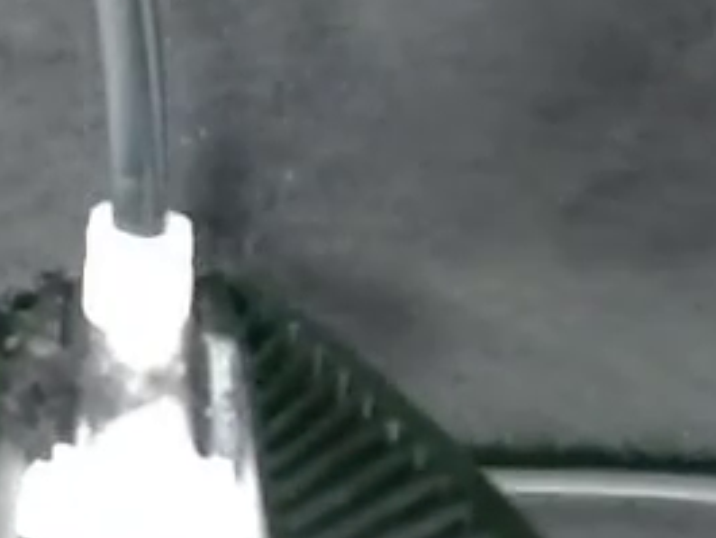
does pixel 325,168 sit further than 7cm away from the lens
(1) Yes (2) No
(1) Yes
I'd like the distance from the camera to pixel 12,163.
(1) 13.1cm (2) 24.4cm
(1) 13.1cm
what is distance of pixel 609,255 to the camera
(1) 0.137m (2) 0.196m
(1) 0.137m
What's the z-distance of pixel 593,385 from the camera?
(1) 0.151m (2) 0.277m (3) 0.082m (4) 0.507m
(1) 0.151m
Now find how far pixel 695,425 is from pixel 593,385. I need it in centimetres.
1.4cm.
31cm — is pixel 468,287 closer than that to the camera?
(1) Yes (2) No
(1) Yes
